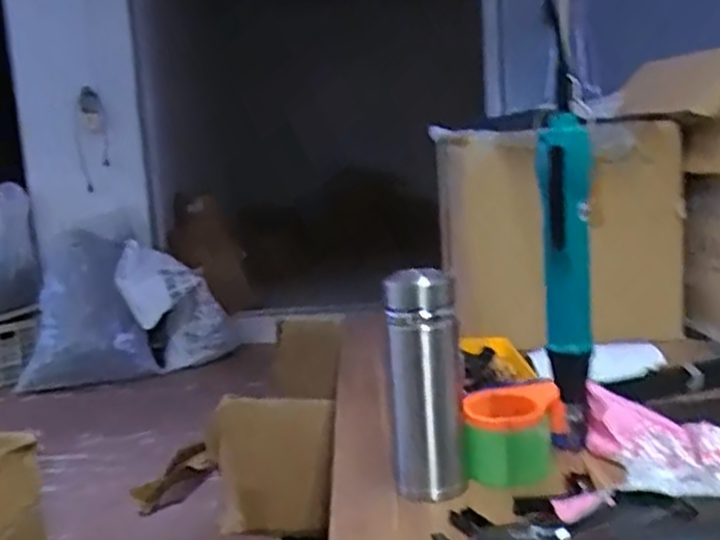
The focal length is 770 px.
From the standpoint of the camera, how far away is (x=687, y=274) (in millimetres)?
1218

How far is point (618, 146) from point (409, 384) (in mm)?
520

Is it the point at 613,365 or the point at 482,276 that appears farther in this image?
the point at 482,276

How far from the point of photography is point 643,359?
3.382 feet

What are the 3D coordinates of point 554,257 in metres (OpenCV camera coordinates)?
(0.140, -0.009, 0.559)

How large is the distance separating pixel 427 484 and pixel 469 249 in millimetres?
578

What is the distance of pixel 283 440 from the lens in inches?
58.05

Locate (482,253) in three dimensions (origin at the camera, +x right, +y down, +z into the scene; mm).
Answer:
(198, -26, 1250)

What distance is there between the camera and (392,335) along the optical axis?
71.4 cm

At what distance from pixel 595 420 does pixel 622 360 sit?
0.240 meters

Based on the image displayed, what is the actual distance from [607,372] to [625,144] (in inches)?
12.19

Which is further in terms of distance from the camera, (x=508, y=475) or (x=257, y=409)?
(x=257, y=409)

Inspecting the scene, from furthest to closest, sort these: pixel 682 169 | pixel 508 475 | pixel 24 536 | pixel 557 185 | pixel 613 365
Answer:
pixel 682 169
pixel 613 365
pixel 508 475
pixel 24 536
pixel 557 185

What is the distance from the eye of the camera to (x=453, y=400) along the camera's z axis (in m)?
0.724

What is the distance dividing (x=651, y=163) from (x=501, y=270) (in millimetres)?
283

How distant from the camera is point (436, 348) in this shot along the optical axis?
0.708 metres

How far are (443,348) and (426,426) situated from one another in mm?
75

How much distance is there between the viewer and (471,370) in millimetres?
1042

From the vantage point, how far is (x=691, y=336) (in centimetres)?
120.5

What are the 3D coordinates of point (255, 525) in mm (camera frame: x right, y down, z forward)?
(-202, 494, 1491)

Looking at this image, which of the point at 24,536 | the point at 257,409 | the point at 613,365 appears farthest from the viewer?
the point at 257,409

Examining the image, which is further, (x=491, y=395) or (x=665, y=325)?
(x=665, y=325)

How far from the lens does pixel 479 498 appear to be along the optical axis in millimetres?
733
